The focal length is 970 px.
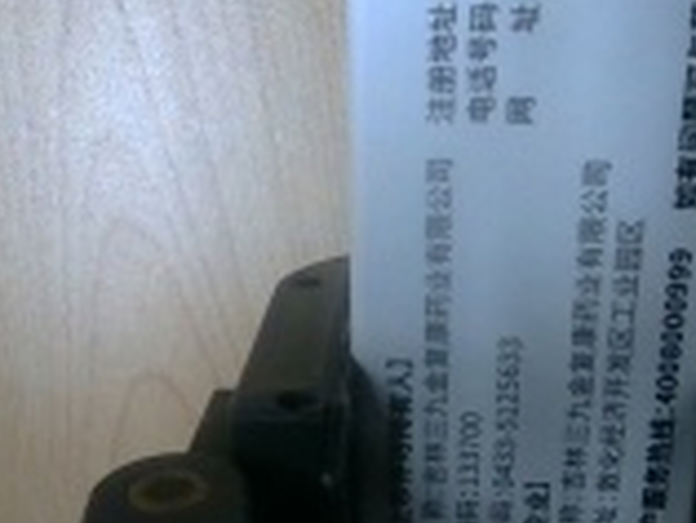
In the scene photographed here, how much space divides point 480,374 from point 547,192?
1.7 centimetres

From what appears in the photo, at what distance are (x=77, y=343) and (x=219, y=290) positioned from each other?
29mm

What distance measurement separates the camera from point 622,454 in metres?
0.083

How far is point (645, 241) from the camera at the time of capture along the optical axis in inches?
3.05

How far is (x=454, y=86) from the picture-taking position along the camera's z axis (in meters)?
0.075

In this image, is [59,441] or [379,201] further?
[59,441]

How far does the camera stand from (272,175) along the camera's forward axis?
0.546ft

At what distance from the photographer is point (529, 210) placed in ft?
0.255

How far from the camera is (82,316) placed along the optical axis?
0.178 metres

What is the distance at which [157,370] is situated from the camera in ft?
0.591

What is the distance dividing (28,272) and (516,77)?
0.409ft

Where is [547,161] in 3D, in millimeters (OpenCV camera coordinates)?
(16, -8, 77)

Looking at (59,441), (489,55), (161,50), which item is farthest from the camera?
(59,441)

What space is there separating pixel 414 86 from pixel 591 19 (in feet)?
0.047

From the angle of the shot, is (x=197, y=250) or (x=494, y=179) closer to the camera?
(x=494, y=179)

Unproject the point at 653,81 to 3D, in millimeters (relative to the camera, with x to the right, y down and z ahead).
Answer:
(24, -14, 74)

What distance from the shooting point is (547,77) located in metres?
0.074

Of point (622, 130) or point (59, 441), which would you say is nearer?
point (622, 130)

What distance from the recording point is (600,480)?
8.4cm

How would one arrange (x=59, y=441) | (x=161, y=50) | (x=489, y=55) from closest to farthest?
(x=489, y=55) < (x=161, y=50) < (x=59, y=441)

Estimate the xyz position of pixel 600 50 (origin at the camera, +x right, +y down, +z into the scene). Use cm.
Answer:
(1.9, -1.6, 7.3)

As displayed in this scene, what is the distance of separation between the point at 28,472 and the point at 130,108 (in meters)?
0.076
